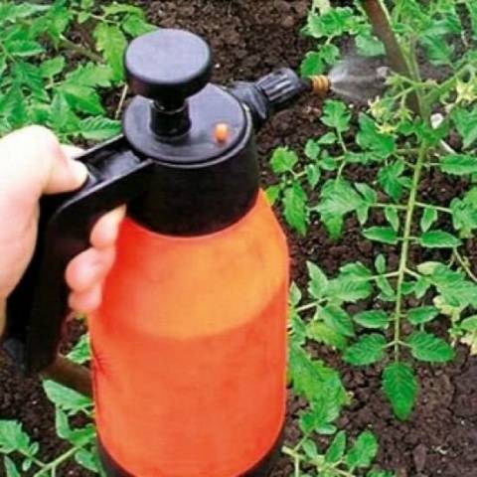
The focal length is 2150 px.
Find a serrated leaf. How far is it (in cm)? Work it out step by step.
Pixel: (111, 47)
Opposite edges: (104, 23), (121, 79)
Span in the image = sqrt((121 - 104)**2 + (79 - 23)**2) = 59 px
Real span ~ 4.6 cm
Depth = focal length * real span / span in the image = 2150 * 4.6 / 59 = 167.6 cm
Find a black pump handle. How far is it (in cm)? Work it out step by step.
Pixel: (64, 245)
Opposite edges: (14, 359), (121, 136)
Span in the image = sqrt((121 - 14)**2 + (359 - 136)**2) = 247 px
Real span ~ 14.7 cm
Depth = focal length * real span / span in the image = 2150 * 14.7 / 247 = 128.0 cm
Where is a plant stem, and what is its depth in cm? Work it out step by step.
Pixel: (407, 242)
Opposite edges: (396, 360), (423, 141)
Span in the image = sqrt((423 - 396)**2 + (360 - 141)**2) = 221 px
Real span ~ 16.7 cm
Depth = focal length * real span / span in the image = 2150 * 16.7 / 221 = 162.5 cm
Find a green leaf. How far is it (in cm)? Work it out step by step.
Pixel: (317, 385)
Opposite edges: (290, 345), (337, 416)
Span in the image = sqrt((337 - 290)**2 + (416 - 345)**2) = 85 px
Real span ~ 6.2 cm
Depth = focal length * real span / span in the image = 2150 * 6.2 / 85 = 156.8 cm
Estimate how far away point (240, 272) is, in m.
1.309
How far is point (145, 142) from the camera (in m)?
1.270
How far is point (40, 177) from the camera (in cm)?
124.5
